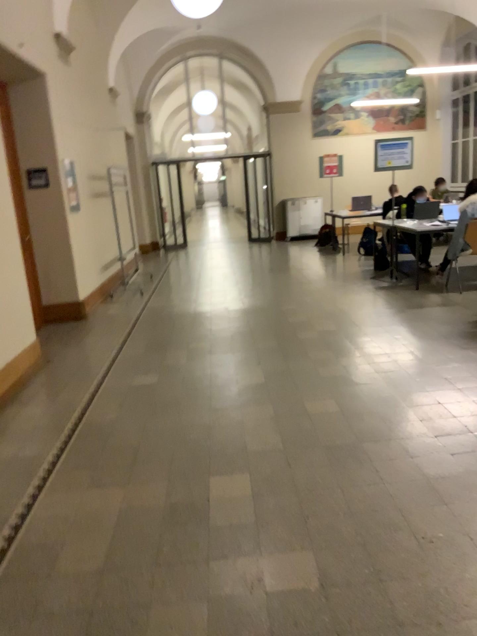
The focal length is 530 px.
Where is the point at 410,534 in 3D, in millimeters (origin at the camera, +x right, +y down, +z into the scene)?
(671, 868, 2072)

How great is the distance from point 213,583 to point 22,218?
141 inches

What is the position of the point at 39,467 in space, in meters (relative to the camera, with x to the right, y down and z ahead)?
(-1.09, 0.86, 2.93)

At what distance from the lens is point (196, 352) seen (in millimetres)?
4660

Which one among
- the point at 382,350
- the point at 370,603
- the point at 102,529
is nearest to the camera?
the point at 370,603

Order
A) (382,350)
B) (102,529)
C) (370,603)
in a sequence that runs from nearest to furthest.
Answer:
(370,603)
(102,529)
(382,350)

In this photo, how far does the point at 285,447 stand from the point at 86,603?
1.30 metres

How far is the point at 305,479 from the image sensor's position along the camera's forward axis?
8.30 feet

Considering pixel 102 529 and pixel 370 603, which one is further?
pixel 102 529

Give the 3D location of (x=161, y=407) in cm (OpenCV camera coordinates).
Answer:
(-51, 65, 359)

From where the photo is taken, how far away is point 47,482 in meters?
2.75

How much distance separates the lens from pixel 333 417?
10.4ft

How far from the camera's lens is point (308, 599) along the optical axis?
180cm

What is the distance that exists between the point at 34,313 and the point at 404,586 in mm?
3700

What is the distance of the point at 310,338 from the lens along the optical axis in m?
4.78

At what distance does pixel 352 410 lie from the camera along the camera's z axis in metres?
3.24

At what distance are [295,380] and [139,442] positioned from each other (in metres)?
1.26

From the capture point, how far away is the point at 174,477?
269 centimetres

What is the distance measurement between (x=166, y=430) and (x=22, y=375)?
1715 mm

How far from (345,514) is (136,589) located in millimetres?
888

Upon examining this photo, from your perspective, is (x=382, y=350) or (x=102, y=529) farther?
(x=382, y=350)

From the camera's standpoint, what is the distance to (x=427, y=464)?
2.55m
